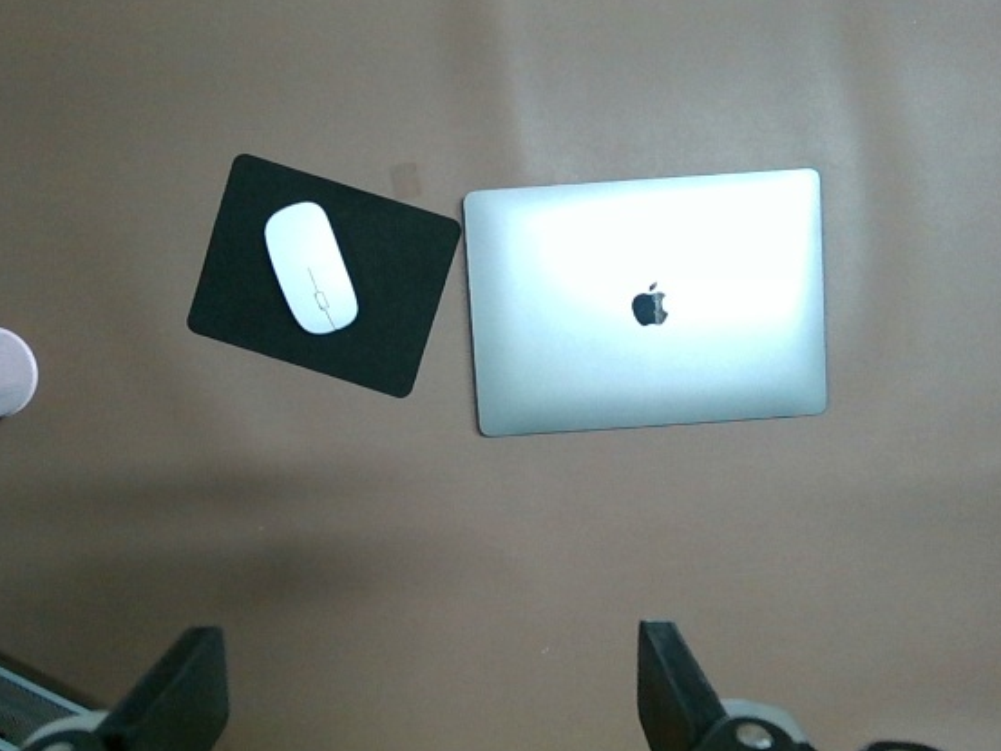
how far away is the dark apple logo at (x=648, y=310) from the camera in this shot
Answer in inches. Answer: 23.8
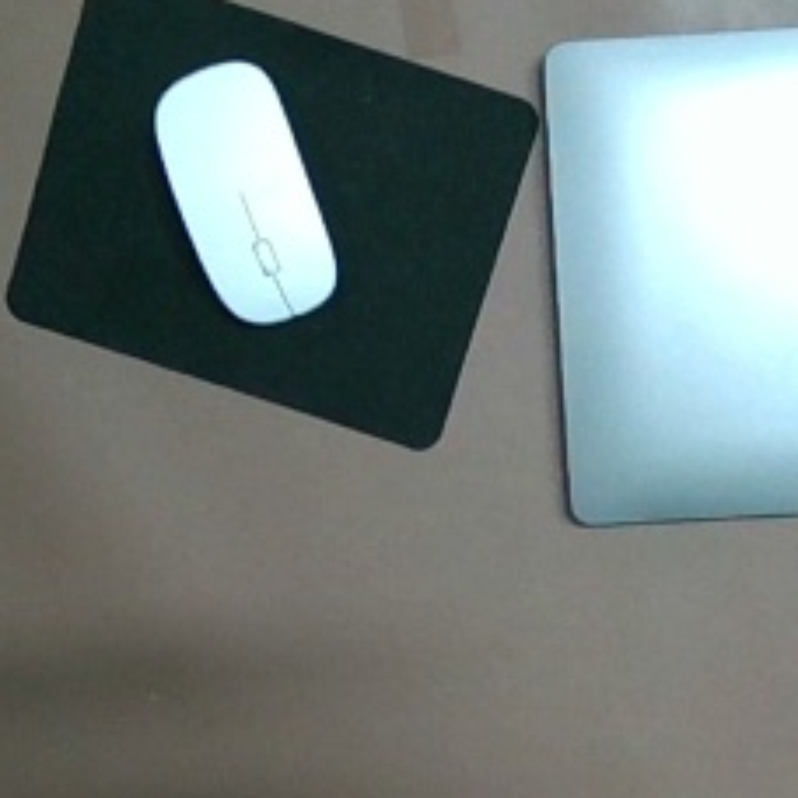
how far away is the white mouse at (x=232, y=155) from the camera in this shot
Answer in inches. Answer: 22.9
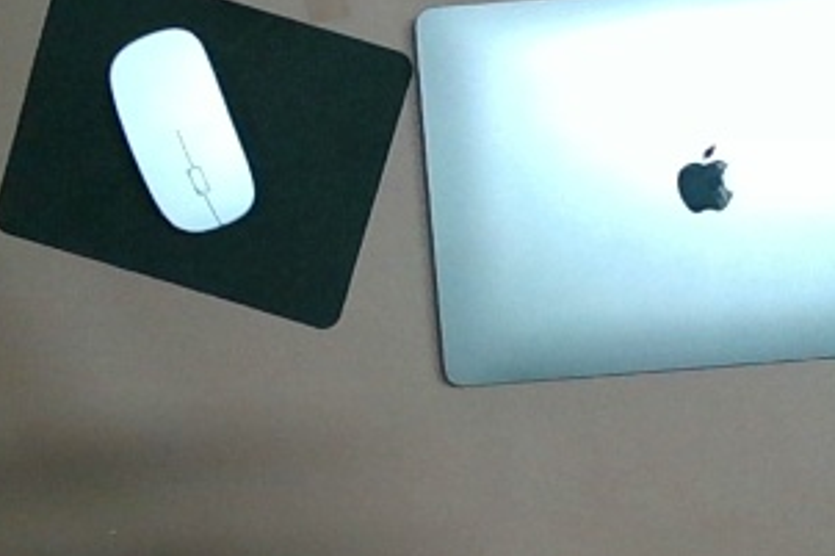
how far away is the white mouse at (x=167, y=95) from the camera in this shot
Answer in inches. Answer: 23.0
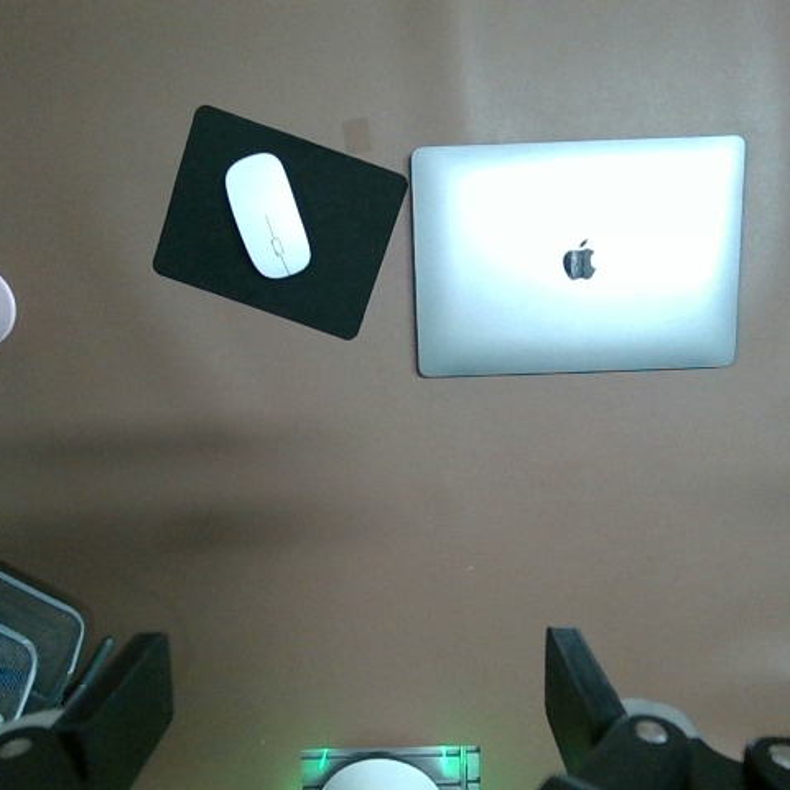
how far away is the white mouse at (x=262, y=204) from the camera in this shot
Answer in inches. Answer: 22.7
